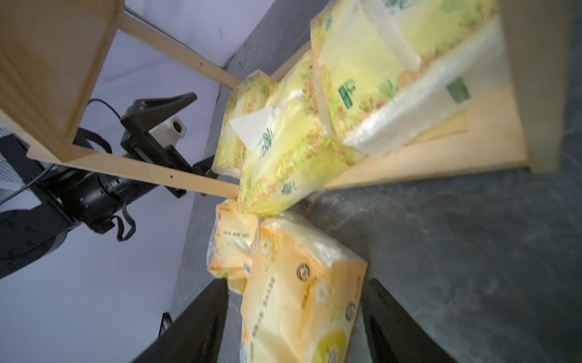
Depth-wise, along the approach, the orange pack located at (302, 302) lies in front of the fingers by 3 centimetres.
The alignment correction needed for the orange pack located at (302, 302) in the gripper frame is 1 centimetre right and 5 centimetres down.
